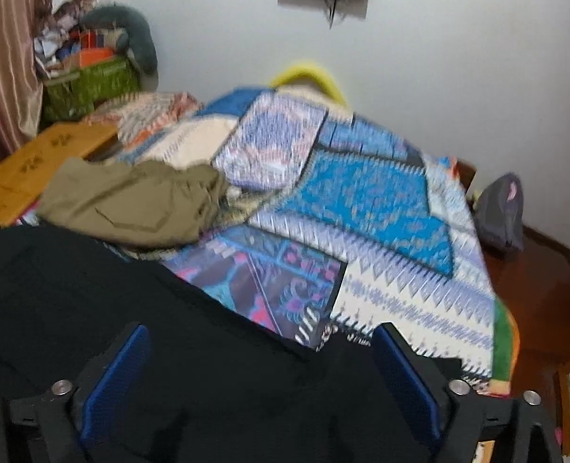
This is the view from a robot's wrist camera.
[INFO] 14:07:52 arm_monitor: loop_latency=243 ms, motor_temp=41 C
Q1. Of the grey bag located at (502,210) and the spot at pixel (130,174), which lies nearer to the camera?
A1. spot at pixel (130,174)

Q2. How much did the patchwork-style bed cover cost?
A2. The photo doesn't show what the bed cover cost, so I can't tell.

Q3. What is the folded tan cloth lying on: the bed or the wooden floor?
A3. On the bed

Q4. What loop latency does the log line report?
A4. The log line reports a loop latency of 243 ms.

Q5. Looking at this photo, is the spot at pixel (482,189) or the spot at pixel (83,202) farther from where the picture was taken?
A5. spot at pixel (482,189)

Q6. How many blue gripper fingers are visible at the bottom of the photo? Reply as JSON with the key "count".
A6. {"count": 2}

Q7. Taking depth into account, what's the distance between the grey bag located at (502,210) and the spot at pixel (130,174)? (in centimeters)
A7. 153.2

